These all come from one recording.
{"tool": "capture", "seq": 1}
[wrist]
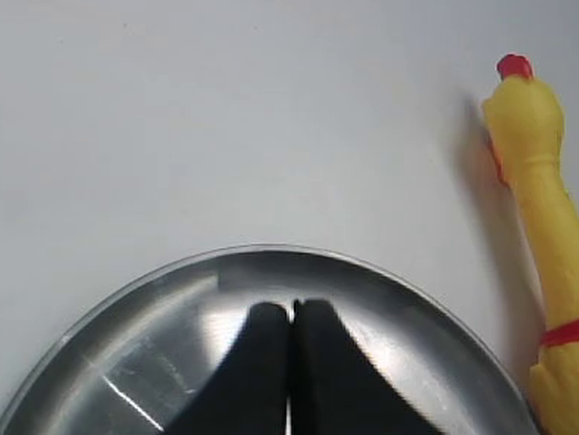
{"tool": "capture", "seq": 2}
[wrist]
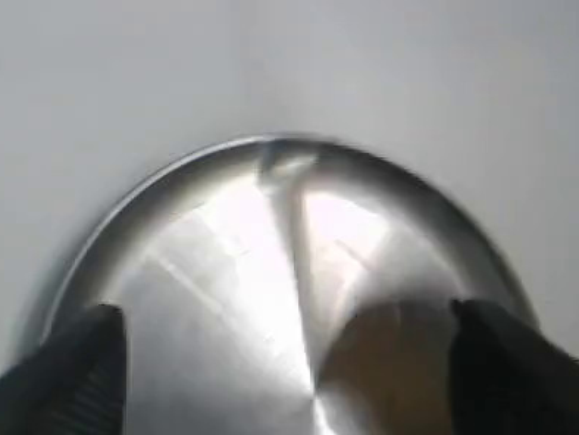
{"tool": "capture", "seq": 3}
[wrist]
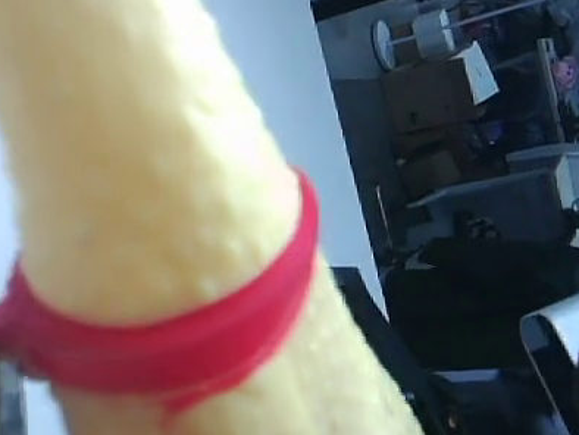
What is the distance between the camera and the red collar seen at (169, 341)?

Estimated at 8.9 centimetres.

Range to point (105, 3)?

I'd say 8.4 centimetres.

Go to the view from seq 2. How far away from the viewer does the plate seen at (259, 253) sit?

35.2 centimetres or so.

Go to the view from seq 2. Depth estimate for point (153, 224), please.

I'd say 33.1 centimetres.

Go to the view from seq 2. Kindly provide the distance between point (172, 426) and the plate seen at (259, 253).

About 8.8 centimetres.

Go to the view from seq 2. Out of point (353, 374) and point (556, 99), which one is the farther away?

My answer is point (556, 99).

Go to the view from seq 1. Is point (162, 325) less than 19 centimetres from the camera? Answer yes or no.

No.

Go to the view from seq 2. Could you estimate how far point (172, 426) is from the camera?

Its depth is about 32.3 centimetres.

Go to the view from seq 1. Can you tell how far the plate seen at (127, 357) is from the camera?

That's 32.1 centimetres.

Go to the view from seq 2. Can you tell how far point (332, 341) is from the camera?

Depth: 35.8 centimetres.

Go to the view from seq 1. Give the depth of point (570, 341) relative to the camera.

It's about 33.1 centimetres away.

